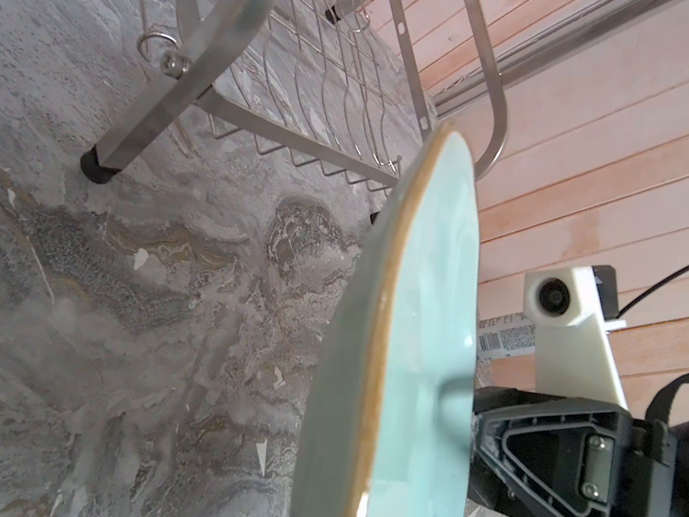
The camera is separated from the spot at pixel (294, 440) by 284 millimeters.
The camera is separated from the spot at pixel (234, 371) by 257 millimeters.
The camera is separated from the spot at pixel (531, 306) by 271 millimeters.
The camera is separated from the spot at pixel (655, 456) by 214 millimeters.
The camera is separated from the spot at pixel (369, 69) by 590 millimeters.
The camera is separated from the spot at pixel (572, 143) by 767 millimeters.
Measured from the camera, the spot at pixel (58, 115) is 210 millimeters away.
